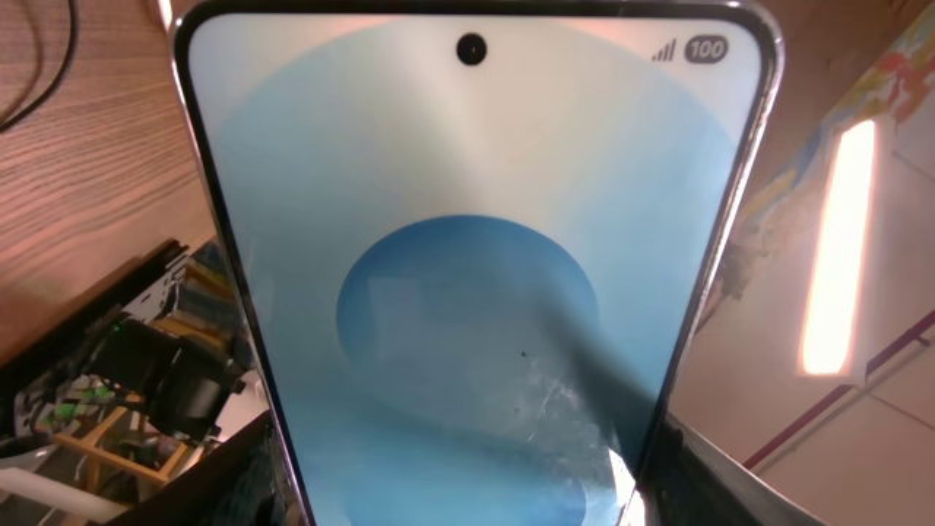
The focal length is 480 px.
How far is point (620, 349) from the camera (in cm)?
7.7
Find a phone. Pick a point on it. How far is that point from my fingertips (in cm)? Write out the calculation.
Where the fingertips would meet: pixel (463, 432), depth ≈ 9.5 cm
Phone: pixel (475, 155), depth ≈ 6.2 cm
Ahead = object depth − fingertip depth = 6.2 − 9.5 = -3.3 cm
Right of the fingertips ≈ 0.2 cm
Down from the fingertips ≈ -4.8 cm
Straight-line distance = √(ahead² + right² + down²) = √((-3.3)² + 0.2² + (-4.8)²) = 5.8 cm
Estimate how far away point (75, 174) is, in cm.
35.4
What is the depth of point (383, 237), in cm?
6.9
